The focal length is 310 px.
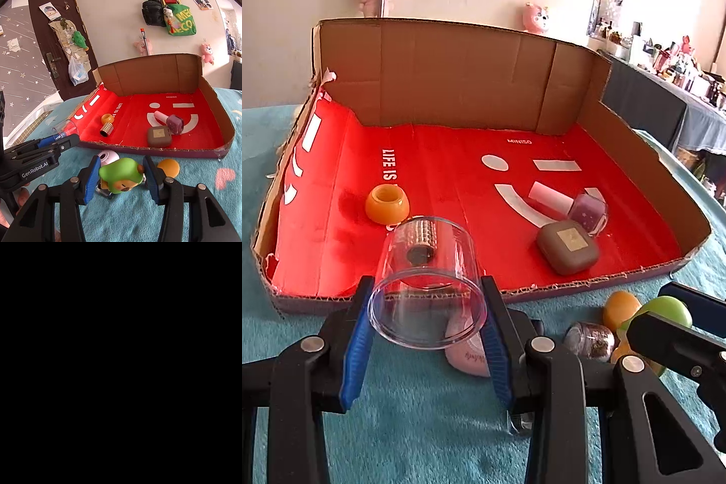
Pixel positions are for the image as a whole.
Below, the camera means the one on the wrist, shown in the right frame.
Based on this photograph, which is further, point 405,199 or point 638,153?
point 638,153

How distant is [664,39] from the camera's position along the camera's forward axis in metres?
1.366

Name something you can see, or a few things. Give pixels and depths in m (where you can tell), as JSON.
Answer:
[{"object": "cardboard tray", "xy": [648, 166], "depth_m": 0.309}, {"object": "clear plastic cup", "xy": [428, 283]}]

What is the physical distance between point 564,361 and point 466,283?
0.141 feet

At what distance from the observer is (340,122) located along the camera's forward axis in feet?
0.949

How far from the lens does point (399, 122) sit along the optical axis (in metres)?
0.352

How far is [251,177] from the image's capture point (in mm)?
243

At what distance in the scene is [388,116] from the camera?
342 mm

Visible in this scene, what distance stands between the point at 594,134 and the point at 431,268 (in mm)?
371

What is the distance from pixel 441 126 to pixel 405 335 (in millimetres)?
321

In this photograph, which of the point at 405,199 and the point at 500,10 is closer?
the point at 405,199

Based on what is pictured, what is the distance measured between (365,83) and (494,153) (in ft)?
0.569

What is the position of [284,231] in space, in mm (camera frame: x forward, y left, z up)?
(170, 127, 4)

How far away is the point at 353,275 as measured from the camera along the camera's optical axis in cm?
20.0

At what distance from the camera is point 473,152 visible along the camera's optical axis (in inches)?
13.69

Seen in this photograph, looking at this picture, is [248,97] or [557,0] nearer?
[248,97]

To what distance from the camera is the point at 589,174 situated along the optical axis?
377mm

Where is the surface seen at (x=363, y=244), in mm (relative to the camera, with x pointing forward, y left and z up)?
(223, 91, -3)
